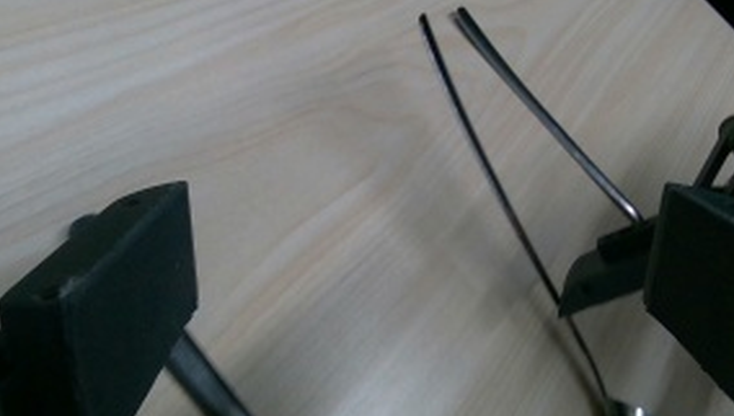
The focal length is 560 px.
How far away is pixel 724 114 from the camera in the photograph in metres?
0.320

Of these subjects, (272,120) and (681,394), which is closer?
(272,120)

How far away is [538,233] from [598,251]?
0.043 meters

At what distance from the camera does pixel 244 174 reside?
0.164m

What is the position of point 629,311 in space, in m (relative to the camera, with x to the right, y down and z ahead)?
(0.098, 0.038, 0.211)

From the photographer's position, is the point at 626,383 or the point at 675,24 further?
the point at 675,24

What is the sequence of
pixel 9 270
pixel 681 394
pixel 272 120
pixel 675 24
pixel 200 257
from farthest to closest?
pixel 675 24, pixel 681 394, pixel 272 120, pixel 200 257, pixel 9 270

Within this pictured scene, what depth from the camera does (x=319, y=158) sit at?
0.178 metres

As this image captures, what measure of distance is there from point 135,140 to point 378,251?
3.02 inches

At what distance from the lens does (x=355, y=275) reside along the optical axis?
0.545 feet

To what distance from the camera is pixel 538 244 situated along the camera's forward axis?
0.675 feet

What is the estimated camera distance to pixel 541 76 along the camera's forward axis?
0.833ft

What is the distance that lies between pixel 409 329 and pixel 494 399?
33 mm

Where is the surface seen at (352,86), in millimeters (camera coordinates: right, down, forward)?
(-5, -44, 199)

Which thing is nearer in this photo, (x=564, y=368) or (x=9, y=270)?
(x=9, y=270)

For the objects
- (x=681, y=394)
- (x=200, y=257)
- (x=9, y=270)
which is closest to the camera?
(x=9, y=270)

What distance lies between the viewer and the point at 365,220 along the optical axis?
17.6 centimetres

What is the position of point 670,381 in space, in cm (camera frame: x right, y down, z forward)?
(11.0, 6.2, 20.4)

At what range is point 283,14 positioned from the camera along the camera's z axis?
0.199 meters

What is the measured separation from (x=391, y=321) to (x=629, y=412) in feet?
0.279

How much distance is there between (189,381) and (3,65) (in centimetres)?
9.5

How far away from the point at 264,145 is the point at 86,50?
0.187 ft

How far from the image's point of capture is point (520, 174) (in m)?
0.218
